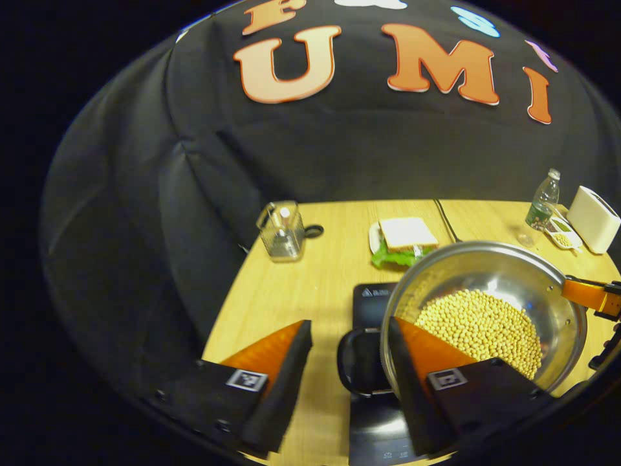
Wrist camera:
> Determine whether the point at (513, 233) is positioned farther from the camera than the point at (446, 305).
yes
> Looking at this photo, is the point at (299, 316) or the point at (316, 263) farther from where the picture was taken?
the point at (316, 263)
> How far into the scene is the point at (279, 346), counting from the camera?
roughly 10.7 centimetres
